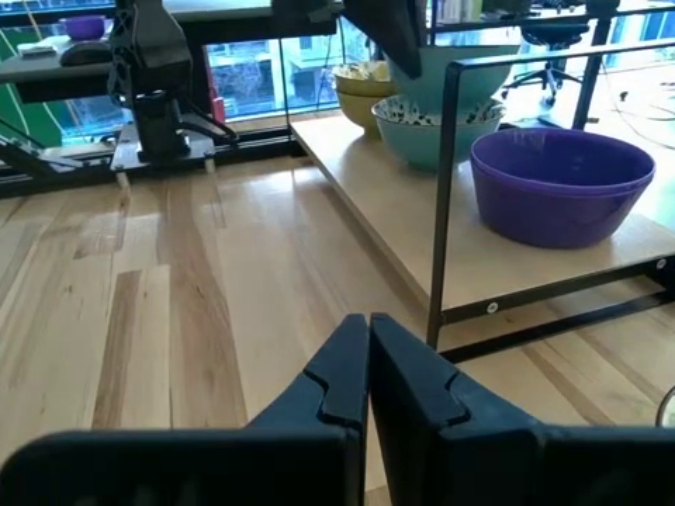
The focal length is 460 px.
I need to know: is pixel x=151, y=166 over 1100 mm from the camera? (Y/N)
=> N.
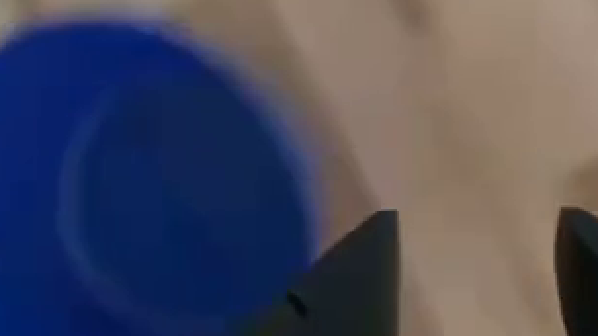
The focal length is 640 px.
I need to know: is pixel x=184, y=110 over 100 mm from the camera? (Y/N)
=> Y.
